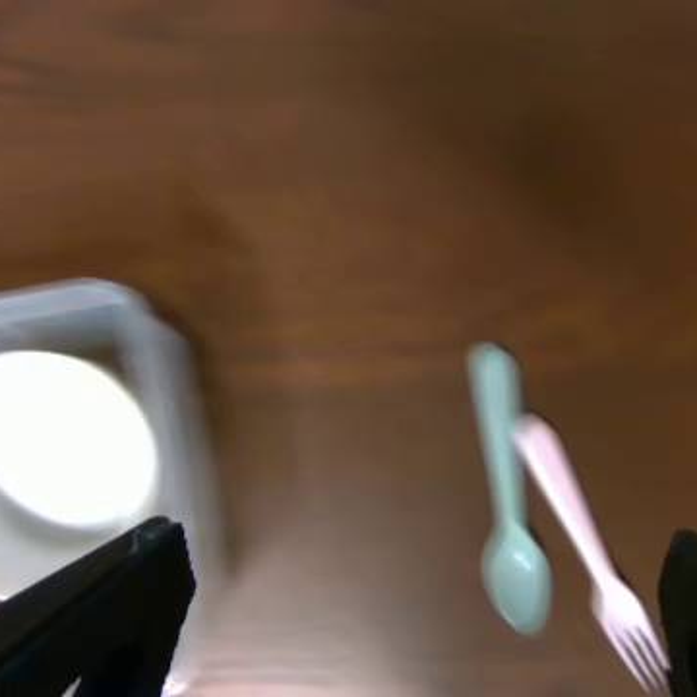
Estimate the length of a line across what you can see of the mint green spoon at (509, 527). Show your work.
Physical span ~ 17.0 cm
Edges: (483, 343), (524, 633)
Apparent span = sqrt((524 - 483)**2 + (633 - 343)**2) = 293 px
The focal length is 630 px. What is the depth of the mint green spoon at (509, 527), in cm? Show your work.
Distance from the camera = focal length * physical span / apparent span = 630 * 17.0 / 293 = 36.6 cm
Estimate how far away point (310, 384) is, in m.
0.376
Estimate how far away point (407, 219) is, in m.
0.389
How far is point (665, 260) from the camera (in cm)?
39.0
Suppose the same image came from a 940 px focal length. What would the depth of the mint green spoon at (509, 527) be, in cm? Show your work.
Distance from the camera = focal length * physical span / apparent span = 940 * 17.0 / 293 = 54.5 cm
